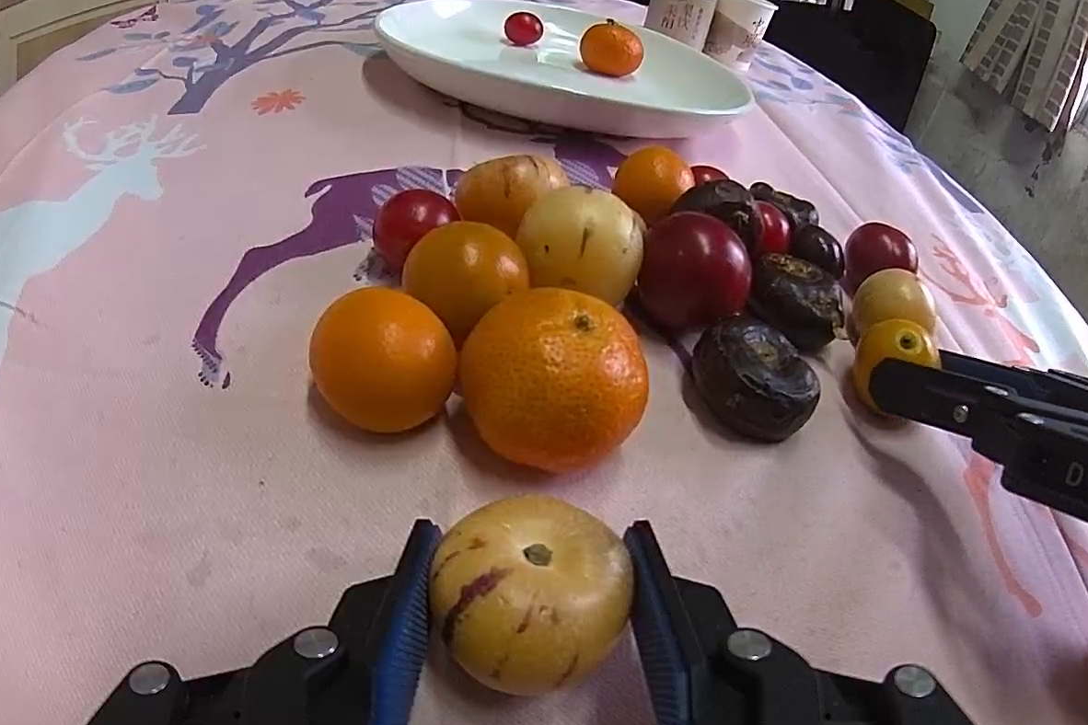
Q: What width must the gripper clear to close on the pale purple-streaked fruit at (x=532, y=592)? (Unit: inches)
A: 1.5 in
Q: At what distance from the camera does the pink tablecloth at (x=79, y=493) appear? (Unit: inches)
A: 4.5 in
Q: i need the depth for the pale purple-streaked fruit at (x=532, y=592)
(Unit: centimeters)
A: 9.4 cm
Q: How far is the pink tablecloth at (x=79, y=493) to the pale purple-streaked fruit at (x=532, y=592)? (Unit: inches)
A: 4.8 in
